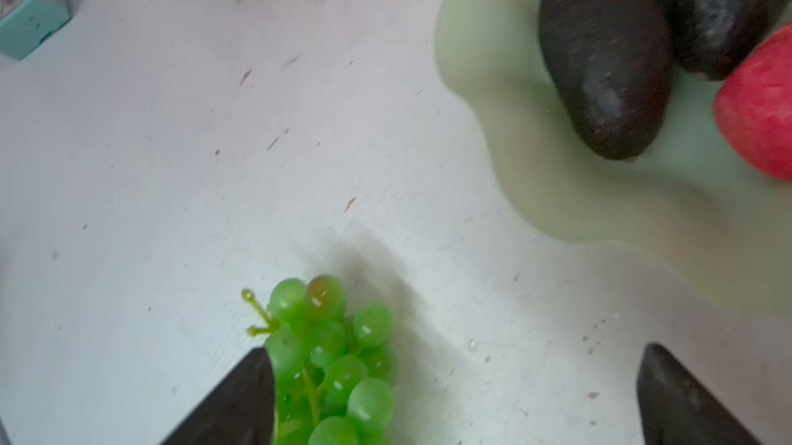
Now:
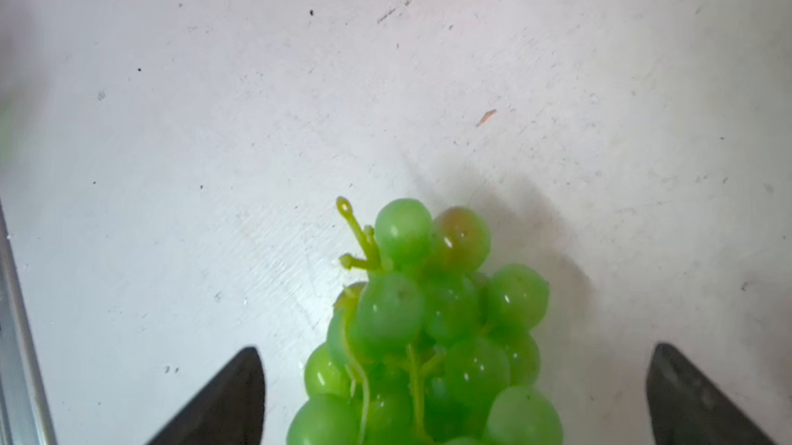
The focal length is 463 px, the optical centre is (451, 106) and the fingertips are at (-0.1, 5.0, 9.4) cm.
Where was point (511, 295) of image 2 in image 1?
[367, 324]
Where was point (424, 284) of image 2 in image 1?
[304, 332]
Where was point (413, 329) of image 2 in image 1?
[296, 363]
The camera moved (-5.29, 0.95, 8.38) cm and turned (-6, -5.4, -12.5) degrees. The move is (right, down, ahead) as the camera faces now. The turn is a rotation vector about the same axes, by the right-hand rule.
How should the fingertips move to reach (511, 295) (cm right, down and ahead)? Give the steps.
Same point in image 1: (367, 324)
Lens distortion: small
Corrected for the turn = (367, 324) rotated by (6, 5.4, 12.5) degrees = (376, 248)
Shift in x = 376 - 511 = -135 px
Pixels from centre = 376 - 451 = -75 px
Depth = (focal length × move right - pixels from centre × move ahead) / shift = (463 × (-5.29) - (-75) × 8.38) / (-135) = (-2449.27 - (-628.5)) / (-135) = -1820.77 / (-135) = 13.5 cm
Right of the camera ≈ 1.8 cm
Down from the camera ≈ 5.2 cm
From the fingertips = (right, down, depth) - fingertips = (1.8, 5.2, 13.5) - (-0.1, 5.0, 9.4) = (1.9, 0.2, 4.1) cm
Is that point where the fingertips would close? no
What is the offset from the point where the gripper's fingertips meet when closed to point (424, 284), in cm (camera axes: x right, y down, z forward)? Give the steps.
Same point in image 1: (304, 332)
Lens distortion: small
Corrected for the turn = (304, 332) rotated by (6, 5.4, 12.5) degrees = (318, 240)
Shift in x = 318 - 424 = -106 px
Pixels from centre = 318 - 451 = -133 px
Depth = (focal length × move right - pixels from centre × move ahead) / shift = (463 × (-5.29) - (-133) × 8.38) / (-106) = (-2449.27 - (-1114.54)) / (-106) = -1334.73 / (-106) = 12.6 cm
Right of the camera ≈ -0.7 cm
Down from the camera ≈ 4.6 cm
From the fingertips = (right, down, depth) - fingertips = (-0.7, 4.6, 12.6) - (-0.1, 5.0, 9.4) = (-0.6, -0.4, 3.2) cm
Is that point where the fingertips would close? no
